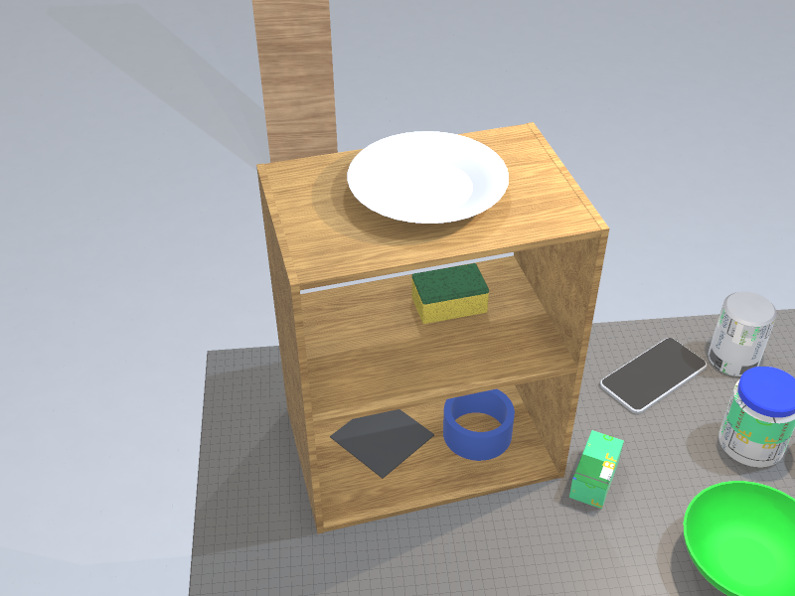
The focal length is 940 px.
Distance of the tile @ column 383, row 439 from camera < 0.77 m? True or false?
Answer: False.
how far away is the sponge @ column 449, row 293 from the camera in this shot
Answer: Approx. 1.16 m.
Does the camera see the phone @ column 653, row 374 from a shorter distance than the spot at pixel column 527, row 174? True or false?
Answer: False.
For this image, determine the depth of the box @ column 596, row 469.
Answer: Approx. 1.22 m.
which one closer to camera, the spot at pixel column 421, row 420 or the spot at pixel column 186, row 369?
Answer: The spot at pixel column 421, row 420.
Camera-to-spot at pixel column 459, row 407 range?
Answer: Approx. 1.31 m.
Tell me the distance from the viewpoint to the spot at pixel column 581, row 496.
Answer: Approx. 1.22 m.
